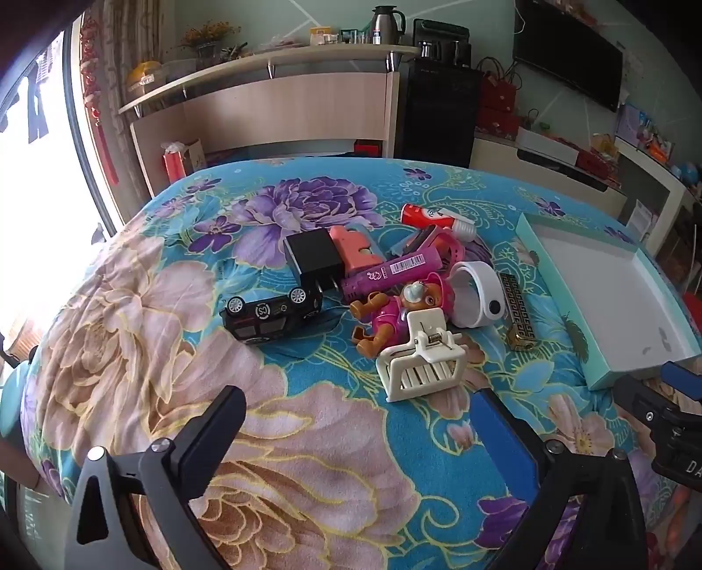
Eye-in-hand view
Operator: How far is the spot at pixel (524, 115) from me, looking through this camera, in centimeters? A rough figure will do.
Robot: 110
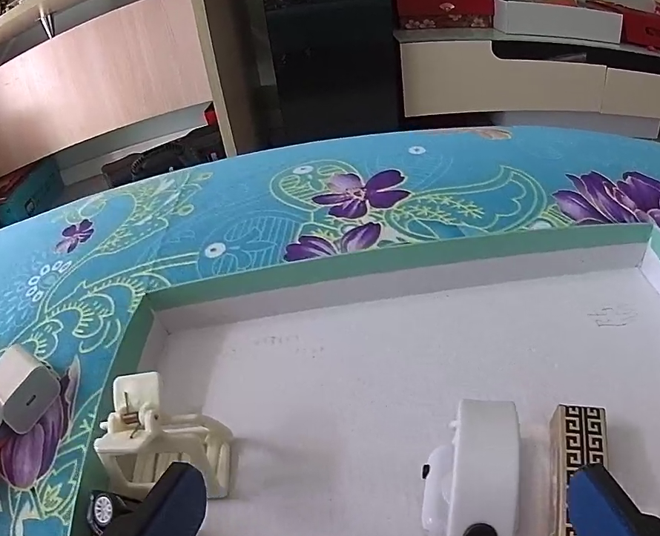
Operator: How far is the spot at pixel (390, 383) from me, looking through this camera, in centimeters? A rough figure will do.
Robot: 19
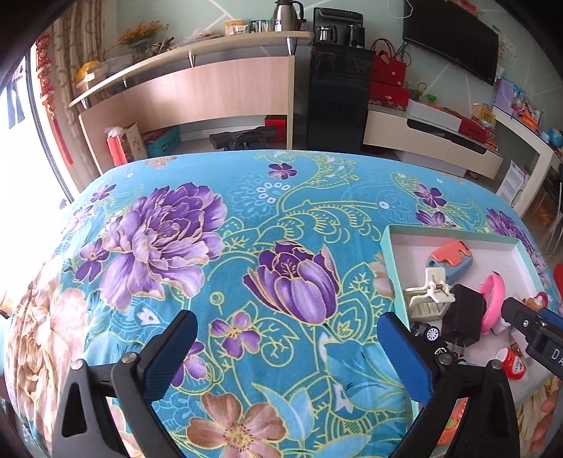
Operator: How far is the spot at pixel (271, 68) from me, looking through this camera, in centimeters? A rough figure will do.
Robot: 92
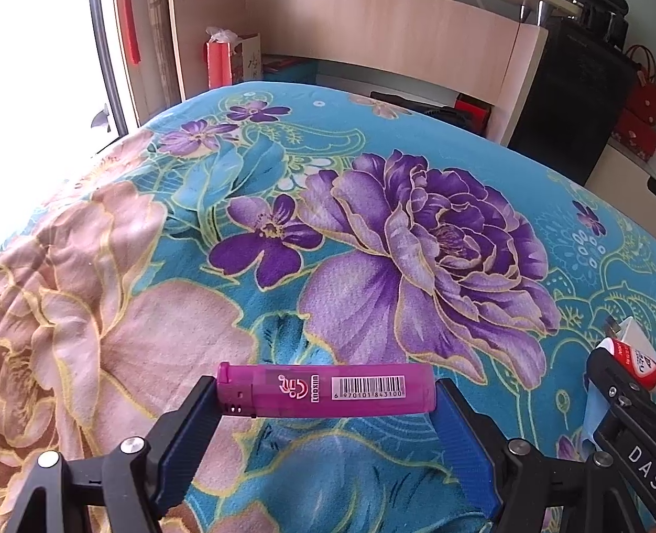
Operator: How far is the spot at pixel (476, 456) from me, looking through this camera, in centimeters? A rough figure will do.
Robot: 7
